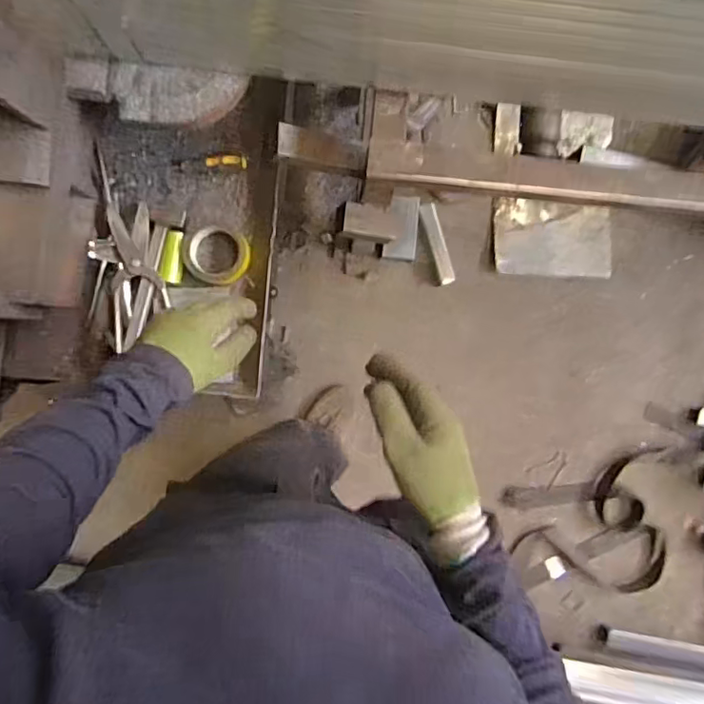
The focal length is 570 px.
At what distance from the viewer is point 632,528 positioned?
1.465 meters

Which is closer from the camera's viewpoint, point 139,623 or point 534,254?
point 139,623

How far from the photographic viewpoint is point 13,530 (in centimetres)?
40.8

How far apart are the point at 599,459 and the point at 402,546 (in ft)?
3.924

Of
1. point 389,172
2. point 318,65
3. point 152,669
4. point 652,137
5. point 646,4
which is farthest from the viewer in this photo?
point 652,137

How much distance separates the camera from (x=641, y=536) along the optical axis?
146.6 centimetres

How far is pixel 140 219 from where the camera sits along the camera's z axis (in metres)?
0.917

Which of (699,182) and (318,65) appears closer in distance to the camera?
(318,65)

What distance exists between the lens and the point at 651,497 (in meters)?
1.482

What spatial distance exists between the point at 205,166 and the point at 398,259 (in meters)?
0.588

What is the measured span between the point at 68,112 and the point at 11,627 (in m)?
0.745

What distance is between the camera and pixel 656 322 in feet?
4.832

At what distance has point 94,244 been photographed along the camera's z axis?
898mm

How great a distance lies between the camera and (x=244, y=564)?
1.032 ft

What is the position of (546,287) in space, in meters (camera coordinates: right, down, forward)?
(0.500, -0.165, 1.431)

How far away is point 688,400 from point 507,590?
4.183 feet

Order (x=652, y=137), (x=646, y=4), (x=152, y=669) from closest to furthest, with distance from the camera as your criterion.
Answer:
(x=152, y=669) < (x=646, y=4) < (x=652, y=137)

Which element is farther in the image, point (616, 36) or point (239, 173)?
point (616, 36)

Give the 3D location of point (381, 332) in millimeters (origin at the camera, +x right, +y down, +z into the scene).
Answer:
(79, -52, 1464)

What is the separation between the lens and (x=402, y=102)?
30.85 inches

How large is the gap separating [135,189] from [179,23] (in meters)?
0.287

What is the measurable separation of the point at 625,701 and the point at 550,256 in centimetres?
122.6

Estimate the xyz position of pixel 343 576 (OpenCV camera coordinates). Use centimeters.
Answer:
(-0.4, 13.4, 34.9)
